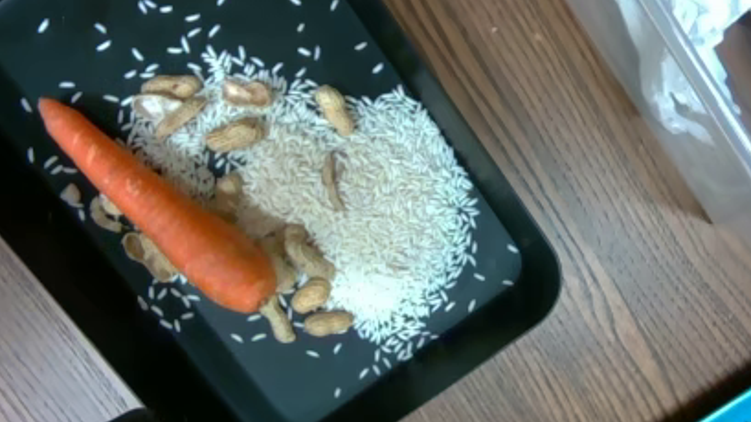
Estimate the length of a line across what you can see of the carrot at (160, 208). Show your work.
True size ~ 13.6 cm
Edges: (38, 102), (264, 299)
Size in pixels = sqrt((264 - 38)**2 + (299 - 102)**2) = 300 px
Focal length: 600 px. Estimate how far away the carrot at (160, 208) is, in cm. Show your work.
Distance from the camera = focal length * true size / size in pixels = 600 * 13.6 / 300 = 27.2 cm
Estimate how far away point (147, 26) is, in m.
0.276
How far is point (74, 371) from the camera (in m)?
0.299
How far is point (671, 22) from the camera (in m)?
0.204
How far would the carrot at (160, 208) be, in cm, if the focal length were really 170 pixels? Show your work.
Distance from the camera = focal length * true size / size in pixels = 170 * 13.6 / 300 = 7.7 cm
